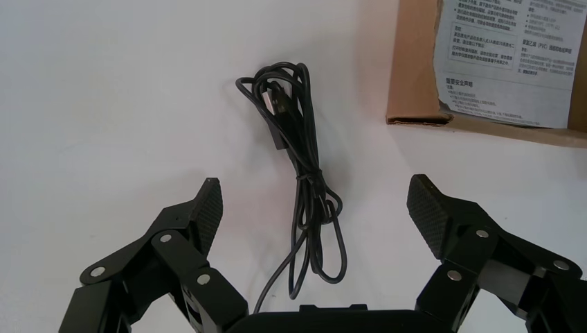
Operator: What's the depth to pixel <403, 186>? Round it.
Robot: Around 23 cm
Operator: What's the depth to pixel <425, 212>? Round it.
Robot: Around 14 cm
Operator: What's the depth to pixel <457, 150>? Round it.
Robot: Around 24 cm
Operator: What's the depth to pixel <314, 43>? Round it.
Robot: Around 19 cm
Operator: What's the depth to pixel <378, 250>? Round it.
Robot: Around 23 cm
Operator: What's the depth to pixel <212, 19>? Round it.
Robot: Around 17 cm
